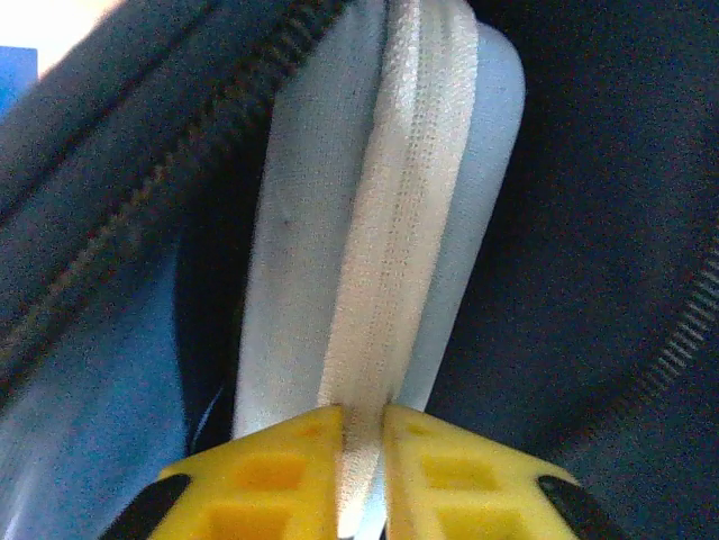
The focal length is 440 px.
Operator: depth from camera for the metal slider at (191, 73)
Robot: Not in the image
Operator: How far does the camera sit from the spot at (327, 89)?
Robot: About 8 cm
Operator: Give a pixel on a pale pouch, and its distance along the optical axis in centimetres.
Robot: (293, 225), 9 cm
